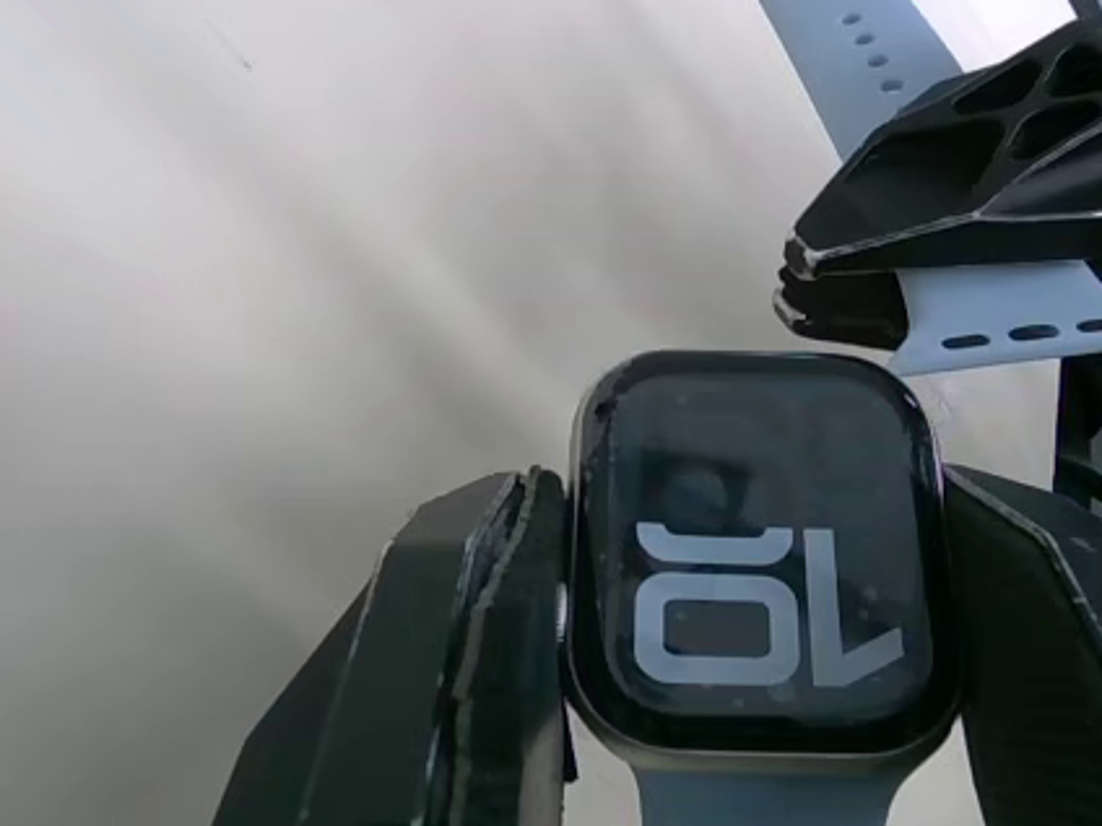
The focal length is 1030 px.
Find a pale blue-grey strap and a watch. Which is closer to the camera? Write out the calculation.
Pale blue-grey strap: pixel (864, 55), depth ≈ 14.3 cm
Watch: pixel (760, 648), depth ≈ 8.4 cm
Comparison: 8.4 < 14.3
Closer: watch
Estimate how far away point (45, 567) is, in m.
0.107
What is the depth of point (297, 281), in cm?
13.8
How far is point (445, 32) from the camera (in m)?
0.175
